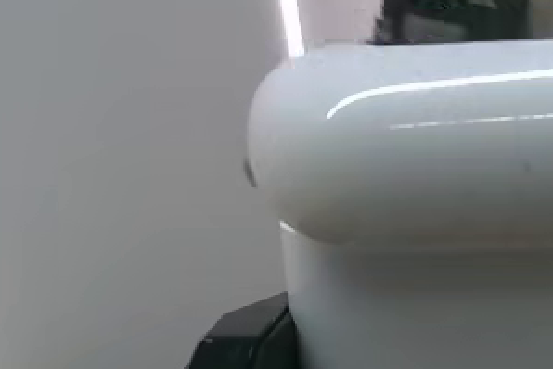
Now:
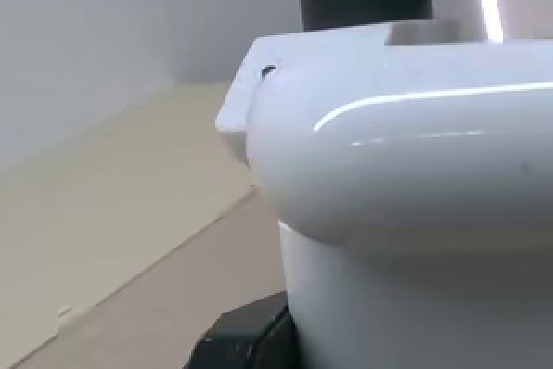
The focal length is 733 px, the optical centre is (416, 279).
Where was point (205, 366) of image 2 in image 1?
on the gripper
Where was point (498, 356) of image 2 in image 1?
moved
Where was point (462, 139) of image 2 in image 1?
moved
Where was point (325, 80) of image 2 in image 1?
moved
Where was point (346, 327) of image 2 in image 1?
moved
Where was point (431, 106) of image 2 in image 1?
moved
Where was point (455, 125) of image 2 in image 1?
moved
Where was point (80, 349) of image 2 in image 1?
out of view
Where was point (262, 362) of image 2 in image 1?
on the gripper
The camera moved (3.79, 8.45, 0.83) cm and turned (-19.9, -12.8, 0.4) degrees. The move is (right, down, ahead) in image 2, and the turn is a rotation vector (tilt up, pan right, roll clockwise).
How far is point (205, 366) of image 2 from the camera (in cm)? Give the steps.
Match in image 1: it moves with the camera, so can't triangulate
Estimated depth ≈ 7.5 cm
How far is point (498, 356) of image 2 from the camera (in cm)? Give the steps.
Match in image 1: it moved, so can't triangulate
Estimated depth ≈ 8.6 cm
